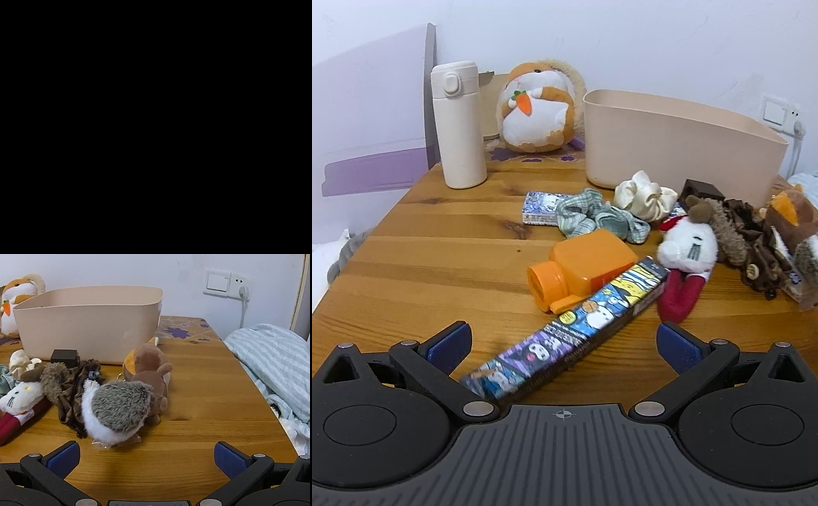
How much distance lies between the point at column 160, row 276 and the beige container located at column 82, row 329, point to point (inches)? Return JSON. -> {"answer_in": 15.3}
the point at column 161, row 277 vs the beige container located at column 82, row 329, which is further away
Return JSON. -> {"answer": "point at column 161, row 277"}
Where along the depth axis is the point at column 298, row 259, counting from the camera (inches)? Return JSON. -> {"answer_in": 21.8}
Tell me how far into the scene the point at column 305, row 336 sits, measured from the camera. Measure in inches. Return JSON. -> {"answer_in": 28.1}
